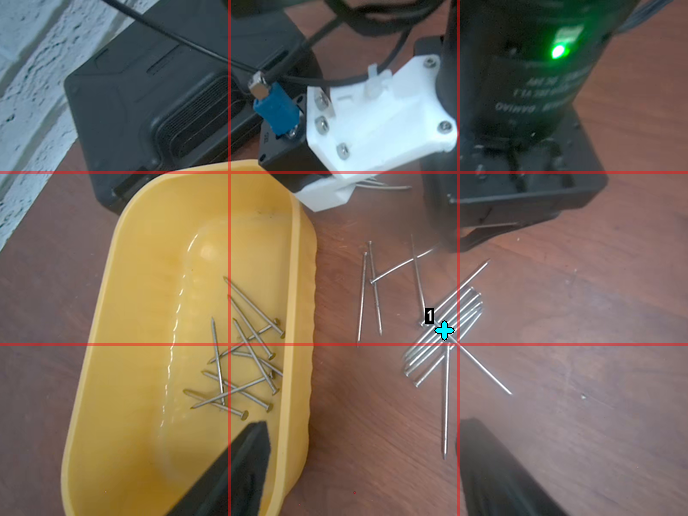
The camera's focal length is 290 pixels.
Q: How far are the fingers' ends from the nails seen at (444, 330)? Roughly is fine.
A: 0.14m.
